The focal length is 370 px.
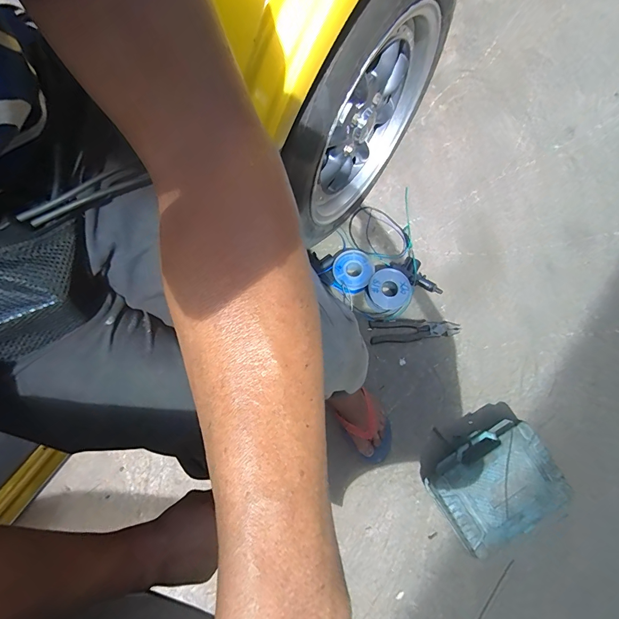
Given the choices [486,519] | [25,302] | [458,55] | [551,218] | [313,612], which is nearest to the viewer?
[313,612]

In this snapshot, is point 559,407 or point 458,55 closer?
point 559,407

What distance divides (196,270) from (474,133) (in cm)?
109.9

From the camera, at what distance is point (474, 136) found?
1.023 meters

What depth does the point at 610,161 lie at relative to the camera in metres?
1.017

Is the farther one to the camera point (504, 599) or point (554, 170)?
point (554, 170)

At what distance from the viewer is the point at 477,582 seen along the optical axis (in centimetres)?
73.7

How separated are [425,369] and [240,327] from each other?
773 millimetres

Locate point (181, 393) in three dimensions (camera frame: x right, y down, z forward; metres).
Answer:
(-0.123, 0.081, 0.354)

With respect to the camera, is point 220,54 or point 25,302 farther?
point 25,302

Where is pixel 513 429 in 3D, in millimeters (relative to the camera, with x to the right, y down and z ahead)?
(418, 246, 751)

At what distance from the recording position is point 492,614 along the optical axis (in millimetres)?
722

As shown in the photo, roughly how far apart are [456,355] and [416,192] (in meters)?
0.445

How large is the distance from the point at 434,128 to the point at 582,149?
0.411 meters

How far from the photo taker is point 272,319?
166 millimetres

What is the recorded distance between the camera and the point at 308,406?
6.52 inches

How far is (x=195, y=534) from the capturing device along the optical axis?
1.355ft

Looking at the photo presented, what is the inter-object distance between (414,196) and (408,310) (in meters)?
0.322

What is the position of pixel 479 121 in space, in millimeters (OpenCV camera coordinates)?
(489, -541, 1055)

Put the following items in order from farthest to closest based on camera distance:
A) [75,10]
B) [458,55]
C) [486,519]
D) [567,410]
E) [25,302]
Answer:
1. [458,55]
2. [567,410]
3. [486,519]
4. [25,302]
5. [75,10]

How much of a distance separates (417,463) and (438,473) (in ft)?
0.213

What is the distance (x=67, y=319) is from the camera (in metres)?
0.322

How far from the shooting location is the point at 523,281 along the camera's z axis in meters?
0.912
